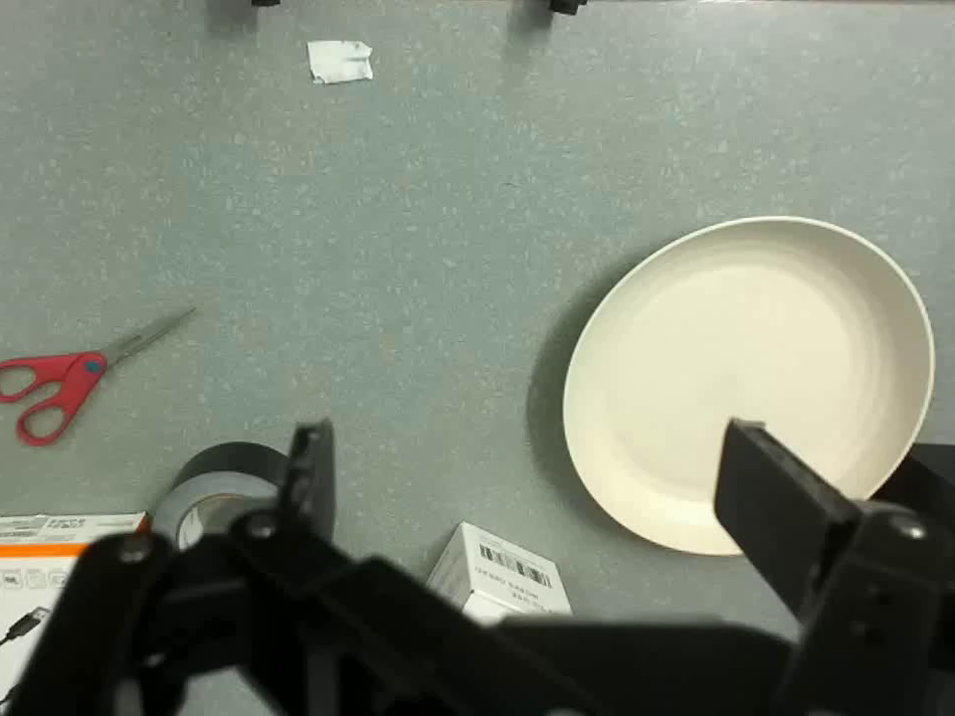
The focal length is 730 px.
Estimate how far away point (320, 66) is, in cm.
47.7
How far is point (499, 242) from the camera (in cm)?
51.3
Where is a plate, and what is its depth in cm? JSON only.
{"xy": [761, 326], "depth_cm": 52.3}
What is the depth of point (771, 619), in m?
0.61
